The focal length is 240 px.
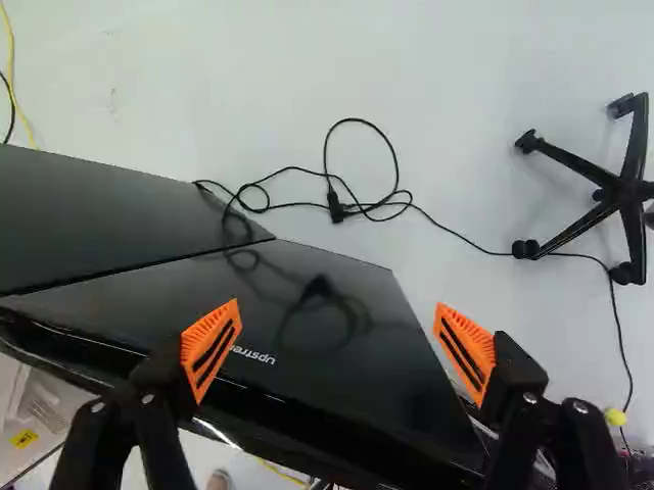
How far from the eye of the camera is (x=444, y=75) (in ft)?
2.813

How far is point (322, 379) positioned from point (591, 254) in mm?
1168

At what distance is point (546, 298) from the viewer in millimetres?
921

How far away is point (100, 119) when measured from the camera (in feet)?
3.330

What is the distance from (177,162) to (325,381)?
113.0 centimetres

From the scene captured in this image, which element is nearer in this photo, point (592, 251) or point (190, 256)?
point (190, 256)

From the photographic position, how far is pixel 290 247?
83.5 centimetres

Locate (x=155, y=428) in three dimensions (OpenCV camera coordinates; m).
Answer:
(-0.070, 0.066, 0.091)

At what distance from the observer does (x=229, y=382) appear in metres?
0.198

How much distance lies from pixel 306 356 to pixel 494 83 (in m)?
1.096

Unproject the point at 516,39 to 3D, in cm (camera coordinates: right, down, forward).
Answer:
(62.1, -75.6, 81.7)

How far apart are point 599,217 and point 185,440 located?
6.198 feet

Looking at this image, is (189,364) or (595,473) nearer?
(595,473)

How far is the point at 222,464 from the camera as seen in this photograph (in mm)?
1155

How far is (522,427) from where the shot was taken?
0.092 metres

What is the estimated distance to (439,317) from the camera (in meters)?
0.176

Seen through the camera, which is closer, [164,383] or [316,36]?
[164,383]
